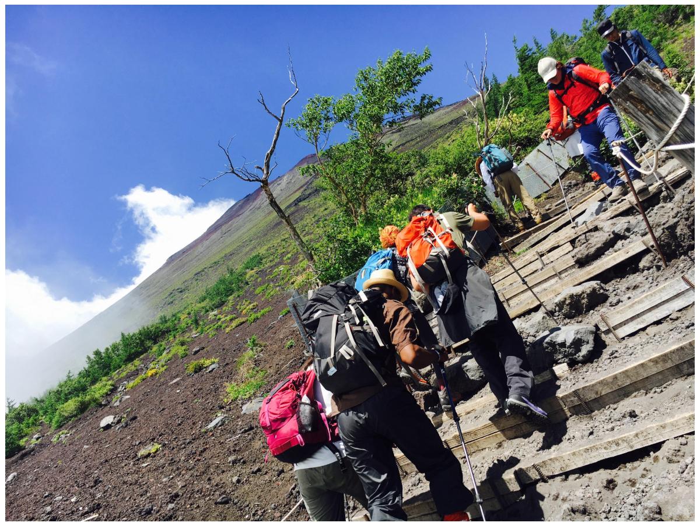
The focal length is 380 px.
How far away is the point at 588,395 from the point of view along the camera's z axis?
9.83 ft

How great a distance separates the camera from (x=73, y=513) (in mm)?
8812

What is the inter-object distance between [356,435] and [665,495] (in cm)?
186

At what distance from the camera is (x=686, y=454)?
2.20 m

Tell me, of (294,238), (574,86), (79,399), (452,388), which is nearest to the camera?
(452,388)

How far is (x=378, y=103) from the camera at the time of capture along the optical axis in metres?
15.7

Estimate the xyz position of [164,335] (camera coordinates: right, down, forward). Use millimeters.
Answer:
(-15692, 6104, 32062)

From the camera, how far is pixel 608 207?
585 cm

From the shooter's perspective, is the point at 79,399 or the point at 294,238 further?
the point at 79,399

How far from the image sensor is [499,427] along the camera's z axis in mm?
3568

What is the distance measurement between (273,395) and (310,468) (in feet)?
2.42

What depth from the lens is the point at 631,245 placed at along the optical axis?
416 centimetres

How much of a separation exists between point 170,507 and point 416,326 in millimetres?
6794

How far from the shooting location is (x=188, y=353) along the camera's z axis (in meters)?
21.9

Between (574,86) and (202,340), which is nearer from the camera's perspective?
(574,86)

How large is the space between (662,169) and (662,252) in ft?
7.00

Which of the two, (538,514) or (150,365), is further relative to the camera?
(150,365)

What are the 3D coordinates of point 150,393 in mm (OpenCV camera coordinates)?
(-9064, 5932, 17219)

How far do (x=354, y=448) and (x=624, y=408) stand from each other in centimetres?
203

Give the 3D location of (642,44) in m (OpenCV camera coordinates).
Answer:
(4.34, -3.24, 5.61)

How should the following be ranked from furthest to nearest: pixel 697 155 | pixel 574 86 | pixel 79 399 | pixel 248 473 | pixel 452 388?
pixel 79 399
pixel 248 473
pixel 574 86
pixel 452 388
pixel 697 155

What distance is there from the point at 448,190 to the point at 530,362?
7.16 m

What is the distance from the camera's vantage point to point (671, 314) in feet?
10.4
